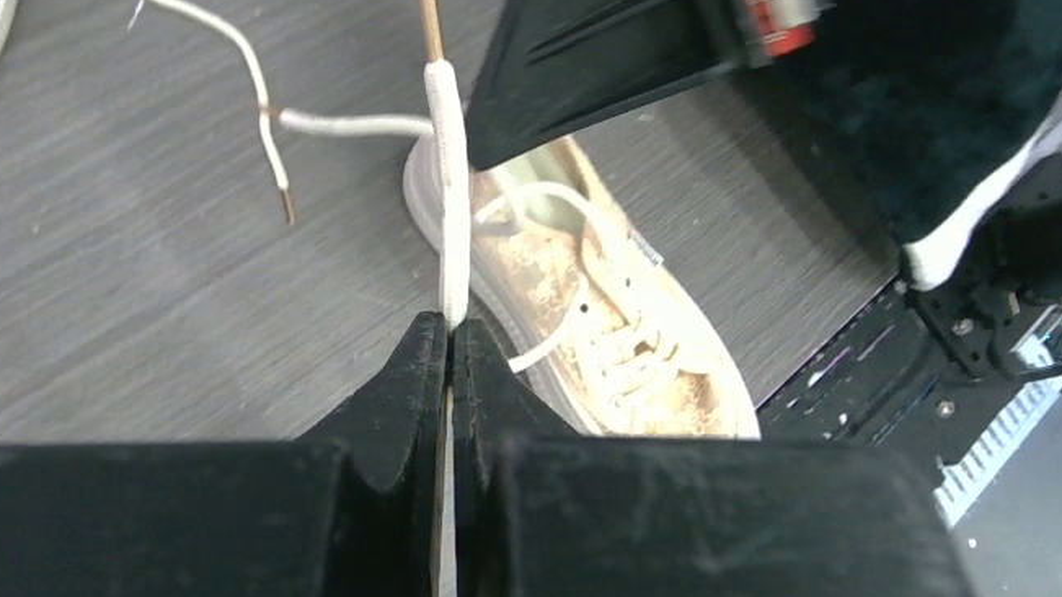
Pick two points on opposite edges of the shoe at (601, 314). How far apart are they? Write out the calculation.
Real size ~ 8.2 cm
Edges: (529, 368), (663, 269)
Size in the image = sqrt((663 - 529)**2 + (368 - 269)**2) = 167 px
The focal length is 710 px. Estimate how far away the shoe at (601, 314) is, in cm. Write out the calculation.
Depth = focal length * real size / size in the image = 710 * 8.2 / 167 = 34.9 cm
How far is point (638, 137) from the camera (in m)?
0.431
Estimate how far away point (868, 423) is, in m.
0.422
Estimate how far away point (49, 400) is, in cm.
31.4
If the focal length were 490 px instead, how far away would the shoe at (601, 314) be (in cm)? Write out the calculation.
Depth = focal length * real size / size in the image = 490 * 8.2 / 167 = 24.1 cm
